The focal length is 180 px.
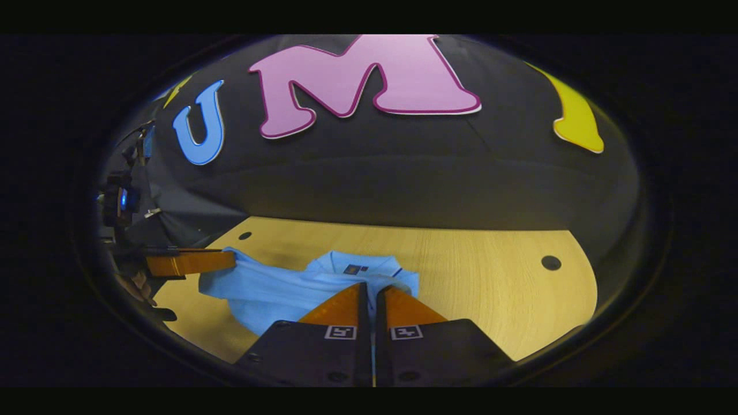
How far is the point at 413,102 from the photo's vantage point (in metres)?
0.178

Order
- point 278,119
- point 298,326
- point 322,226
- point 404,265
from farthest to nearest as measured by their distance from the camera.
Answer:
point 322,226
point 404,265
point 278,119
point 298,326

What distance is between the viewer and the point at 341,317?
8.6 cm

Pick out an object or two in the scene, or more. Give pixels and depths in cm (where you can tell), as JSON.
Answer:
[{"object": "shirt", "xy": [271, 291]}, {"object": "table", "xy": [490, 294], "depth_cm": 22.5}]

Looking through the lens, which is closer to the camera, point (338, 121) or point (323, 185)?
point (338, 121)

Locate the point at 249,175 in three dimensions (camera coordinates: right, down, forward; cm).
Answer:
(-32.3, -14.0, 36.6)

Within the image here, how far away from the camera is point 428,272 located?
311 mm

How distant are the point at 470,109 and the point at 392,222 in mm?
339

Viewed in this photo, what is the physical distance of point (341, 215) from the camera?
443mm

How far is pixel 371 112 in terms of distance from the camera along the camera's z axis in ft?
0.675

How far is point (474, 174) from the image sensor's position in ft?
0.830

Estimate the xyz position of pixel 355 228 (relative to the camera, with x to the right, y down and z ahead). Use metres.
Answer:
(-0.036, 0.021, 0.449)

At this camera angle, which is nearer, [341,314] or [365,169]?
[341,314]

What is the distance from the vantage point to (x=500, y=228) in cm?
35.0

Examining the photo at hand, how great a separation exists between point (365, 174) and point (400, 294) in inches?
9.99

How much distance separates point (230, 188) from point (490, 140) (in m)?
0.707

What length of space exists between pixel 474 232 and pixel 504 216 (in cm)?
9.6

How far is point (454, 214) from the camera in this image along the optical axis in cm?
35.1
